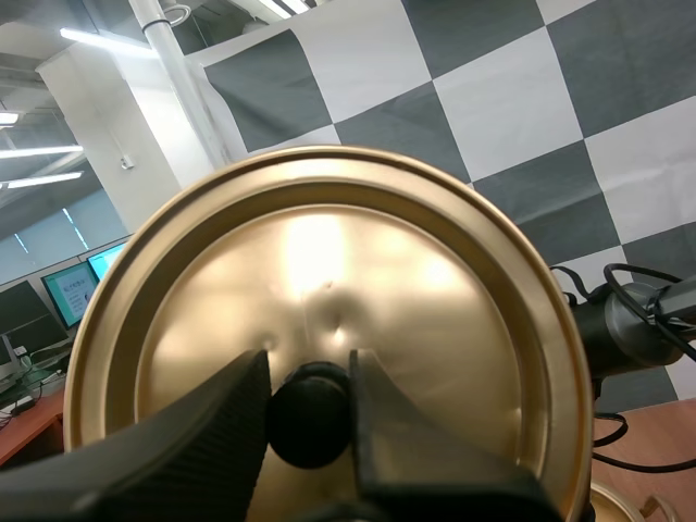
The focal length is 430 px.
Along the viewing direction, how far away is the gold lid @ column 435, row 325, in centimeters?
15.2 centimeters
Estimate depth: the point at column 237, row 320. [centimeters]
15.7 centimeters
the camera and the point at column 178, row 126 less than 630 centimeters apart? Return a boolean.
true
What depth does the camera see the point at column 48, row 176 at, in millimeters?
4697 millimeters
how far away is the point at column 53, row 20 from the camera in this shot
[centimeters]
343.6 centimeters
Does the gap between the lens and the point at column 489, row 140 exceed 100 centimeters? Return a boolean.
false
